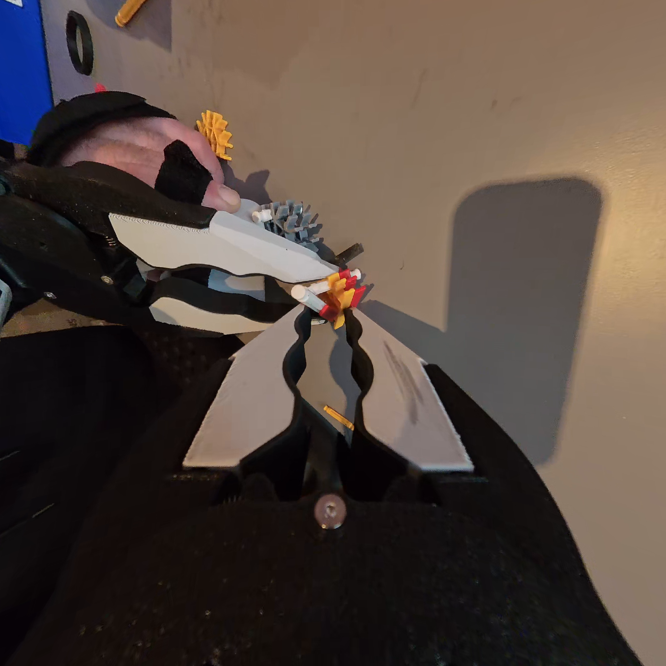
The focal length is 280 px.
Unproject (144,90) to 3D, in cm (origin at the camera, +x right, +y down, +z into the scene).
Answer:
(-15.7, -20.2, 23.2)

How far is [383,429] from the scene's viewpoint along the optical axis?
0.235 ft

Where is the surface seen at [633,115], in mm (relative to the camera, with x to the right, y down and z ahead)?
(92, -66, 85)

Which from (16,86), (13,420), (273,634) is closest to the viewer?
(273,634)

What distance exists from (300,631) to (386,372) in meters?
0.06

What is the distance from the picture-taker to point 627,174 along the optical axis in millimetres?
89

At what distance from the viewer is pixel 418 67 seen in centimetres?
11.5

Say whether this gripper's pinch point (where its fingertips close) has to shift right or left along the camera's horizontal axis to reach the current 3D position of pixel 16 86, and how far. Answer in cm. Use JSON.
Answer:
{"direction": "left", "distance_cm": 36.4}

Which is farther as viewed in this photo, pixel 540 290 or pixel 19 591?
pixel 19 591

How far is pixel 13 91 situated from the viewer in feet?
1.05

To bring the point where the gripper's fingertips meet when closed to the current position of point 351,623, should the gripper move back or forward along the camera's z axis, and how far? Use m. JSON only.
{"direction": "back", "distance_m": 0.113}

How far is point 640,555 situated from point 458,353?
0.10m

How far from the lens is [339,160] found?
0.15 metres

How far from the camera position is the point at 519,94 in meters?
0.10

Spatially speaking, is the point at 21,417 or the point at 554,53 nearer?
the point at 554,53

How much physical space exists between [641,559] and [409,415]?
0.425 ft

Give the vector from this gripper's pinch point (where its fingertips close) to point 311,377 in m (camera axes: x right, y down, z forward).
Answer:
(-0.016, 0.047, 0.049)

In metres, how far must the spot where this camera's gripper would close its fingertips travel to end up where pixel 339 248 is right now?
0.03

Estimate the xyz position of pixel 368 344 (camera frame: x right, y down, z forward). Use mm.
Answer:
(13, 4, 102)

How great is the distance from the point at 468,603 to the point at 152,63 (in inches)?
13.58

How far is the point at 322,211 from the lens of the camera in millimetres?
160

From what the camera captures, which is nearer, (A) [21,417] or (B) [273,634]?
(B) [273,634]

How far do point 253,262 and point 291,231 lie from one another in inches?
1.22

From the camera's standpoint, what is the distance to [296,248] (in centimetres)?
13.8

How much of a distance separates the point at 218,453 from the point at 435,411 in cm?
5.6

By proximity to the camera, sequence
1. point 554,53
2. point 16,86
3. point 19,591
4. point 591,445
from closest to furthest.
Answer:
point 554,53 → point 591,445 → point 19,591 → point 16,86

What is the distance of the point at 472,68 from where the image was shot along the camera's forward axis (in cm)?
10.5
